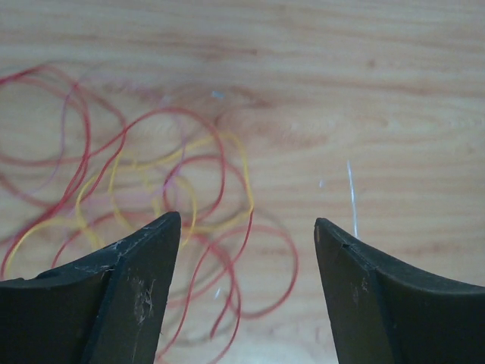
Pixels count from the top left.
Input: How far must I push the gripper forward so the fingertips line up with the thin white scratch at pixel (349, 168)? [meters] Reply in plain English.
Output: 0.095m ahead.
Input: Left or right of the gripper: the thin white scratch at pixel (349, 168)? Reply in plain English.
Output: Pretty sure it's right.
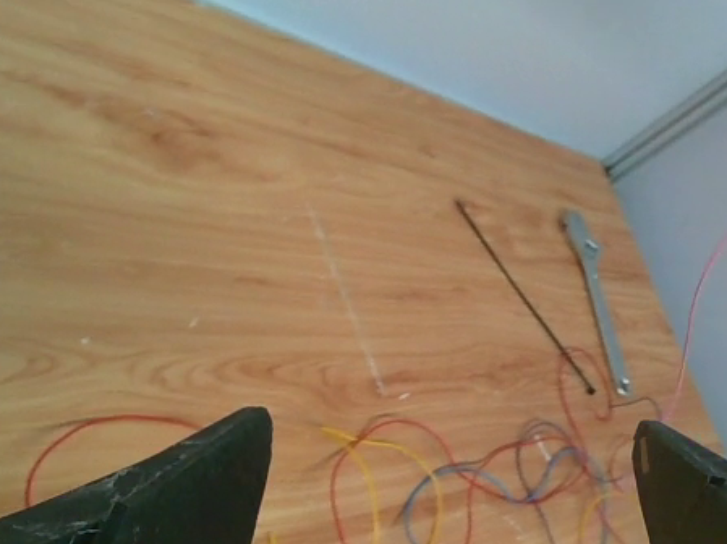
Input: How far must I push the gripper forward so the fingertips line up with the thin white scratch at pixel (314, 217)? [meters] Reply in plain English.
Output: 0.320m ahead.
Input: Left or right of the gripper: the thin white scratch at pixel (314, 217)? Reply in plain English.
Output: Pretty sure it's left.
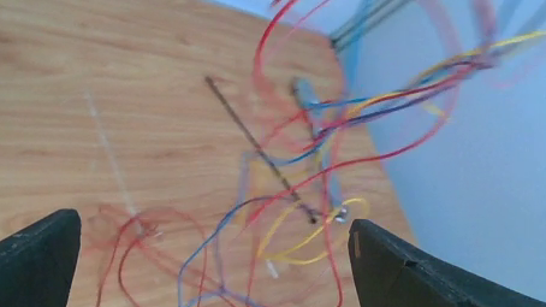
Input: How far must I push the gripper forward so the fingertips line up with the thin white scratch at pixel (90, 101)? [meters] Reply in plain English.
Output: 0.284m ahead.
Input: Left or right of the gripper: the thin white scratch at pixel (90, 101)? Reply in plain English.
Output: Pretty sure it's left.
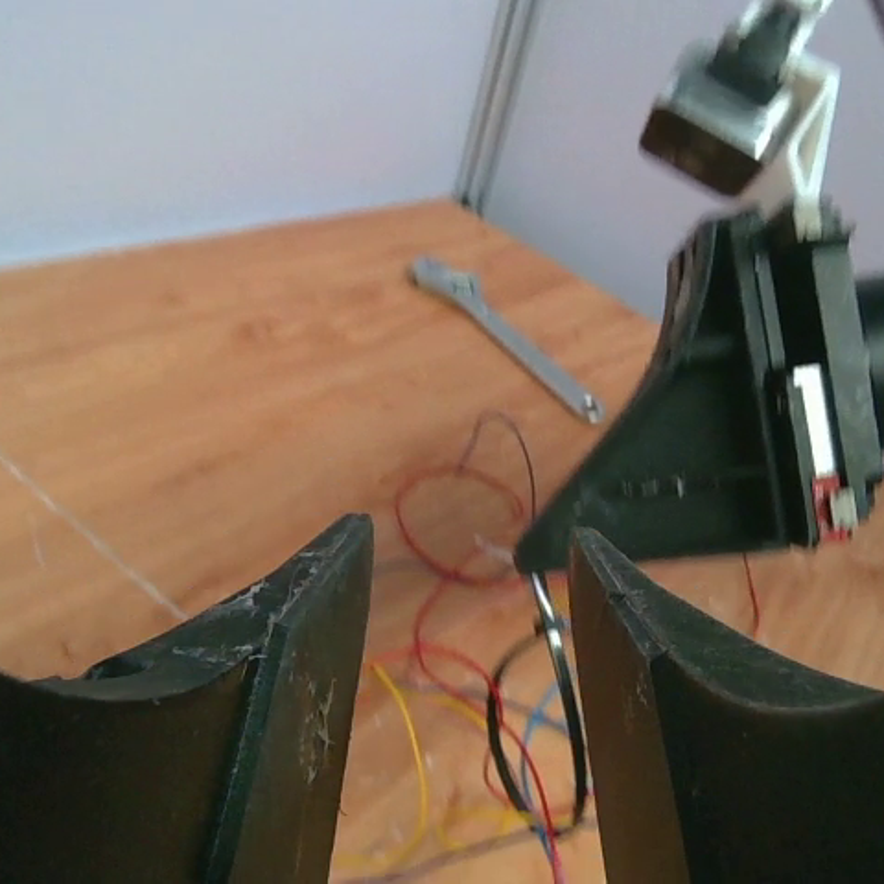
Input: How far must I push the gripper forward so the fingertips line up with the thin white scratch at pixel (19, 474)? [meters] Reply in plain English.
Output: 0.152m ahead.
Input: Left or right of the gripper: the thin white scratch at pixel (19, 474)? Reply in plain English.
Output: Pretty sure it's left.
